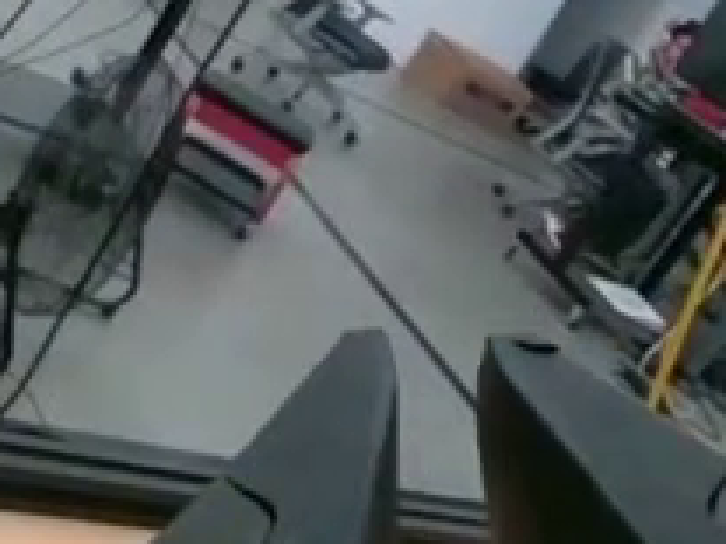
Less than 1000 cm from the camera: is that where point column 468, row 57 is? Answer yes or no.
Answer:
Yes.
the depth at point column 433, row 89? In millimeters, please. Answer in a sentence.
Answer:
Measured from the camera, point column 433, row 89 is 4733 mm away.
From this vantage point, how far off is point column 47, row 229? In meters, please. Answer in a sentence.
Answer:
The distance between the lens and point column 47, row 229 is 2.079 m.
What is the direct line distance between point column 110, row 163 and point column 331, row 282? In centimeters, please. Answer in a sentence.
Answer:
The distance separating point column 110, row 163 and point column 331, row 282 is roughly 118.2 cm.
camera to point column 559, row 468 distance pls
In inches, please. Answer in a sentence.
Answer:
The z-distance from the camera to point column 559, row 468 is 3.2 in.
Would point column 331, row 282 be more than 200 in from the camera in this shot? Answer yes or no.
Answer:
No.
